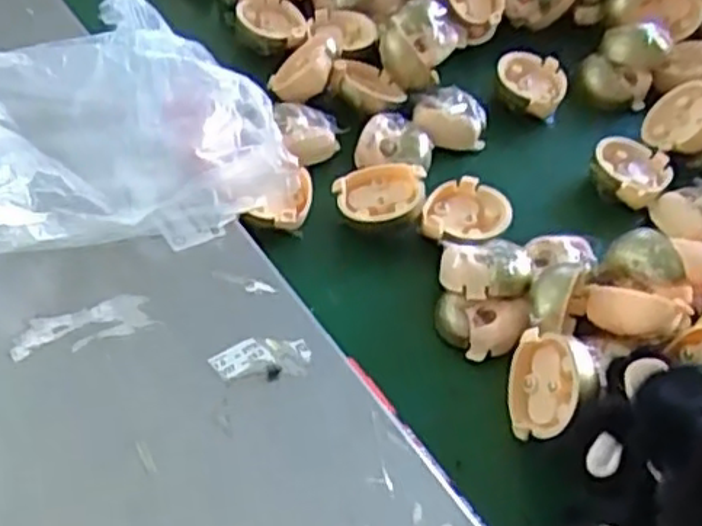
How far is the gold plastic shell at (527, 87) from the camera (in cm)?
55.6
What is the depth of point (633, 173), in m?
0.493
